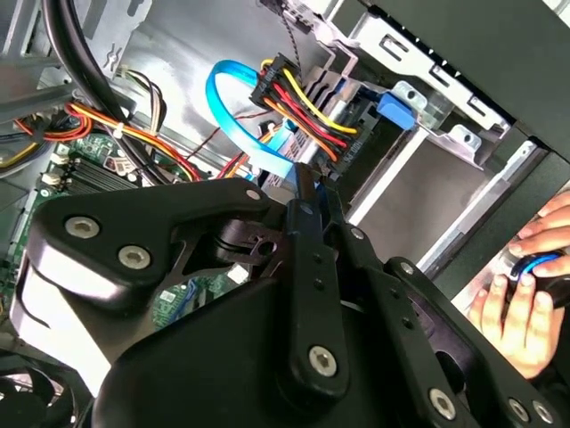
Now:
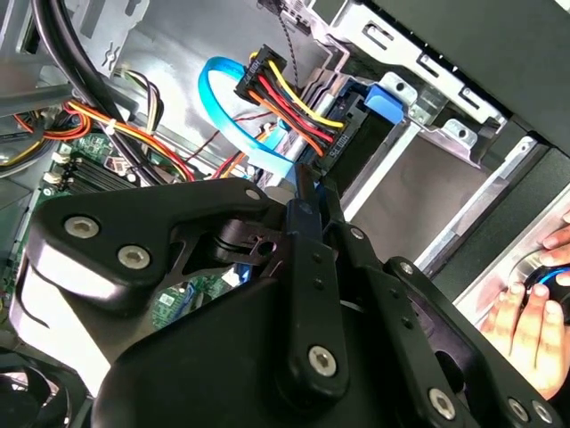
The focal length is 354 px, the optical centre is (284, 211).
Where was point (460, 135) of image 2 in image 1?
[466, 140]
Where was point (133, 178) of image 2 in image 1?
[133, 178]
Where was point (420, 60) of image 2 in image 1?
[432, 70]
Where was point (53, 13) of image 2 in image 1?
[63, 18]
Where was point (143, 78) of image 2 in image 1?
[145, 79]
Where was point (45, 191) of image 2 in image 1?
[43, 192]
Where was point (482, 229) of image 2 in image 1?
[485, 228]
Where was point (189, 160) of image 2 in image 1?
[189, 159]
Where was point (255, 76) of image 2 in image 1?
[270, 84]
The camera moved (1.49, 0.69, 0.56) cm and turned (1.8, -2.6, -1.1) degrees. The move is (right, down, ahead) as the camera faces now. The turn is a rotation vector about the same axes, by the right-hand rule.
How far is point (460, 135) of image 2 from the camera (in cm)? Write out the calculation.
Same point in image 1: (466, 140)
Lens distortion: small
With the camera's turn undone = (466, 140) rotated by (-1.8, 2.6, 1.1) degrees = (487, 154)
Disparity in x = 487 - 460 = 27 px
Pixels from centre = 487 - 284 = 203 px
Depth = (focal length * move right - pixels from centre * move ahead) / disparity = (354 * 1.49 - 203 * 0.56) / 27 = (527.46 - 113.68) / 27 = 413.78 / 27 = 15.3 cm
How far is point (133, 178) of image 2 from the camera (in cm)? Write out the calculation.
Same point in image 1: (133, 178)
Lens distortion: small
With the camera's turn undone = (133, 178) rotated by (-1.8, 2.6, 1.1) degrees = (153, 187)
Disparity in x = 153 - 133 = 20 px
Pixels from centre = 153 - 284 = -131 px
Depth = (focal length * move right - pixels from centre * move ahead) / disparity = (354 * 1.49 - (-131) * 0.56) / 20 = (527.46 - (-73.36)) / 20 = 600.82 / 20 = 30.0 cm
